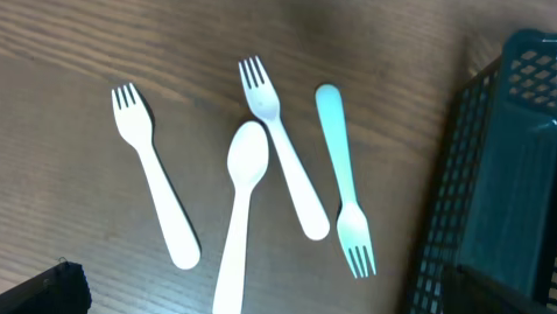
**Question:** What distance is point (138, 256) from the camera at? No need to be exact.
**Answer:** 12 in

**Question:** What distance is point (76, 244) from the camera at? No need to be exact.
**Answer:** 11 in

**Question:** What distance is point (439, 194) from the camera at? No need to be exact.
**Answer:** 12 in

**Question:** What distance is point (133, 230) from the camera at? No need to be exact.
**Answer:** 12 in

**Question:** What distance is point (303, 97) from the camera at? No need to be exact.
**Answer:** 13 in

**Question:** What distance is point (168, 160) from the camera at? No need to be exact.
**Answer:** 12 in

